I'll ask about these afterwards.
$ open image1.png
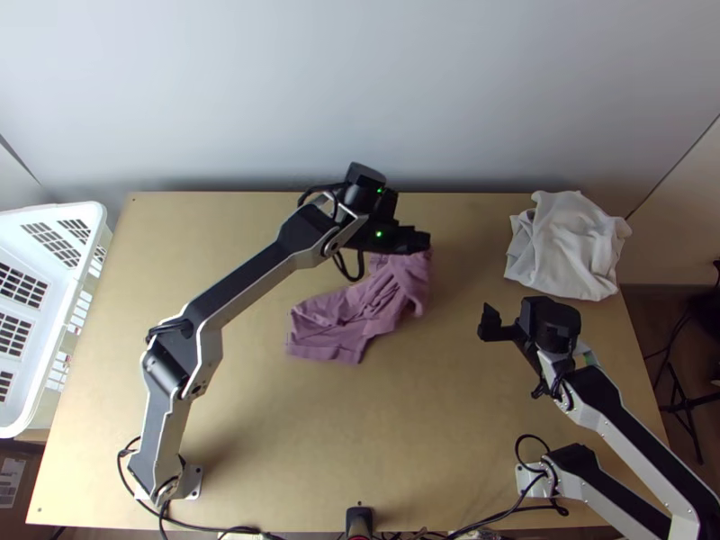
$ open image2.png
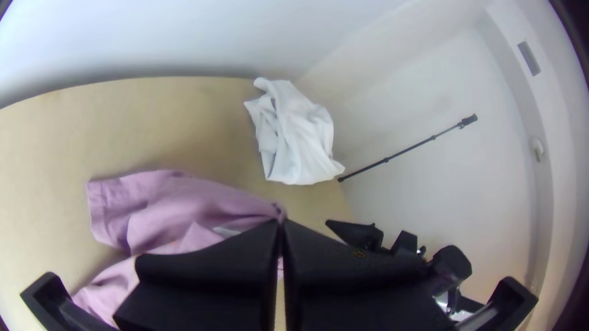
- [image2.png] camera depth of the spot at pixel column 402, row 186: 134.1 cm
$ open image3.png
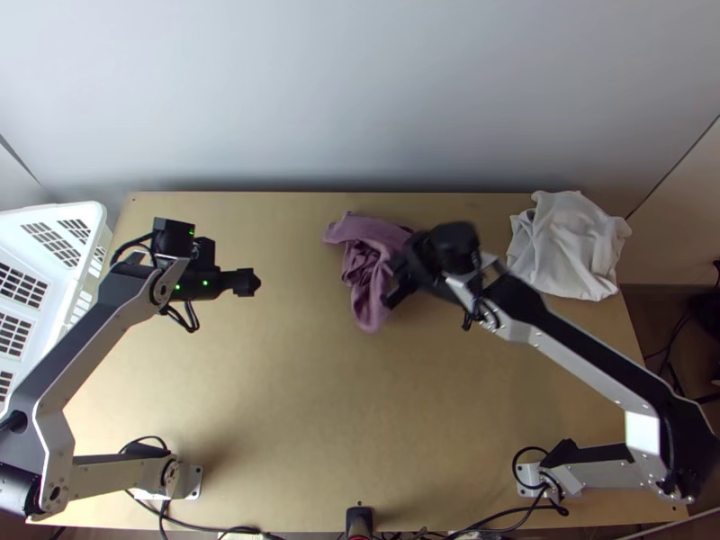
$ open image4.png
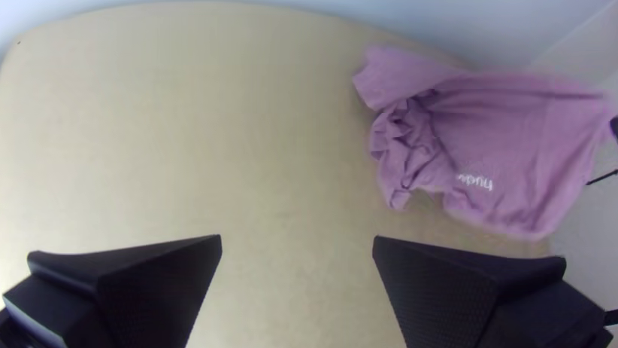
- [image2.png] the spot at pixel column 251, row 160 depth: 40.9 cm
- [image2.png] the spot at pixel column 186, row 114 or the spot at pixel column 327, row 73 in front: the spot at pixel column 186, row 114
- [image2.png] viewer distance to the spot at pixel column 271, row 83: 48.5 cm
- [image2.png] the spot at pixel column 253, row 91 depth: 50.0 cm
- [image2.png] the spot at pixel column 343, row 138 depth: 162.6 cm
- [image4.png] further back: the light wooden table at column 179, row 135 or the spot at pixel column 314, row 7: the spot at pixel column 314, row 7
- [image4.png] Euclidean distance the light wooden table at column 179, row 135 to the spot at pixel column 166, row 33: 15.3 cm
